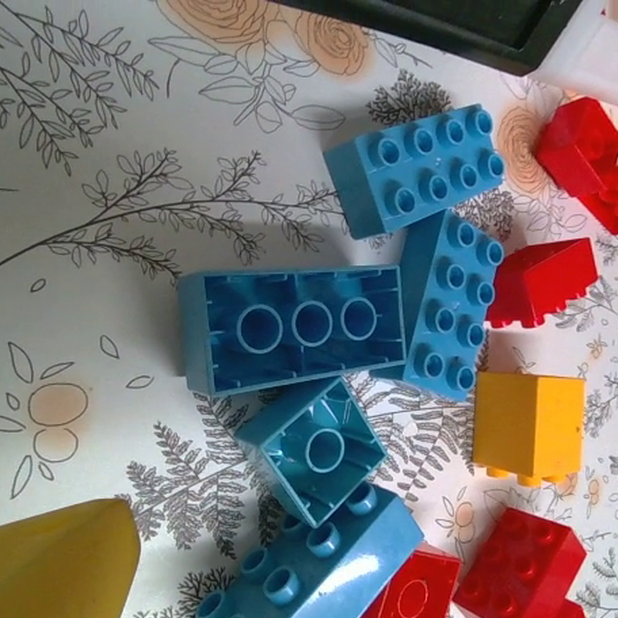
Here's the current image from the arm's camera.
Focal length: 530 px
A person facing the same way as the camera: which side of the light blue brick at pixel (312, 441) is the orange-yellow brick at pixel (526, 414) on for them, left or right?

Right.

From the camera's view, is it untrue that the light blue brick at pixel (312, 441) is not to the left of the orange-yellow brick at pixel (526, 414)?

Yes.

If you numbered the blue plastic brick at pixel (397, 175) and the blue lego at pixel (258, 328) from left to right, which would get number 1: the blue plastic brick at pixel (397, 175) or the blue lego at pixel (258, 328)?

The blue lego.

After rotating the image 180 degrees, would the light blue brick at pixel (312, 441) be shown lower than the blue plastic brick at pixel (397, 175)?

No.

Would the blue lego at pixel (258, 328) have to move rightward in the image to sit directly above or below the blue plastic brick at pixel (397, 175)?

Yes.

